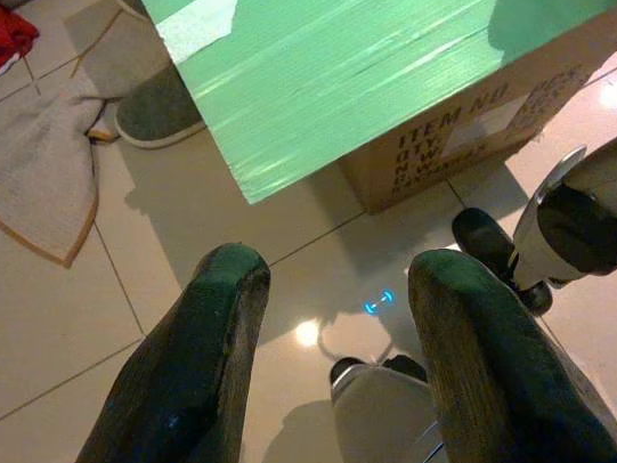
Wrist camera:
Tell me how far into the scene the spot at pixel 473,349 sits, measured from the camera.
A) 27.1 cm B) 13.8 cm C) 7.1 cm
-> C) 7.1 cm
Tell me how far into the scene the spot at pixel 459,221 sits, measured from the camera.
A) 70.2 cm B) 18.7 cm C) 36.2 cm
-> A) 70.2 cm
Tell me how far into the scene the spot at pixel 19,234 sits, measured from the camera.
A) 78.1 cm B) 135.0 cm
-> A) 78.1 cm
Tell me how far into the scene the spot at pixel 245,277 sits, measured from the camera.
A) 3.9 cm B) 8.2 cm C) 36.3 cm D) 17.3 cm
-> B) 8.2 cm
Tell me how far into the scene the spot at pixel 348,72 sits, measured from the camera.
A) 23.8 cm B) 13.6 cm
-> A) 23.8 cm
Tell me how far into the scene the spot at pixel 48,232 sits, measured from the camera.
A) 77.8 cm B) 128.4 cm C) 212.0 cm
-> A) 77.8 cm
